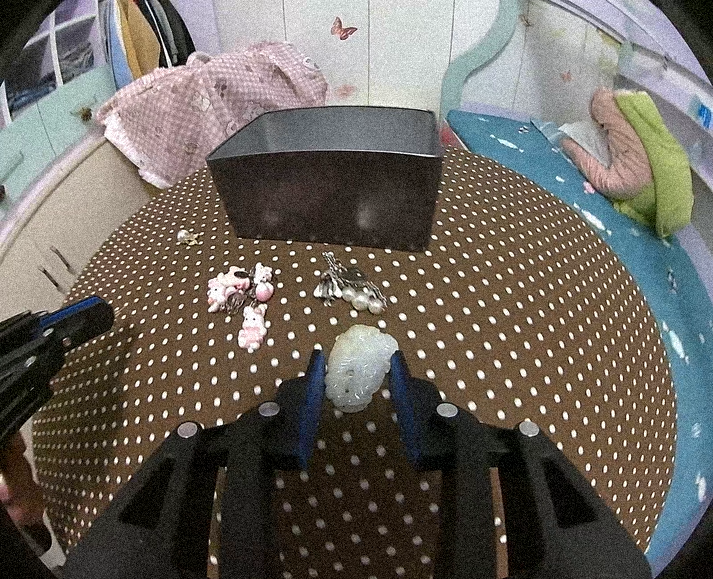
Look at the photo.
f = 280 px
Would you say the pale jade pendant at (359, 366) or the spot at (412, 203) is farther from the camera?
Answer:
the spot at (412, 203)
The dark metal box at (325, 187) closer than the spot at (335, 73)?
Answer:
yes
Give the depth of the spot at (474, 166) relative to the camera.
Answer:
approximately 9.7 inches
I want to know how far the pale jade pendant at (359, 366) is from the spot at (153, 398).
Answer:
approximately 4.8 inches
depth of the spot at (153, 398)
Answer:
approximately 4.6 inches
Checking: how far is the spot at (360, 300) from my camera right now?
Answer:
approximately 5.9 inches
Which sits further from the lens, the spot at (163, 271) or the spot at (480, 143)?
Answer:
the spot at (480, 143)
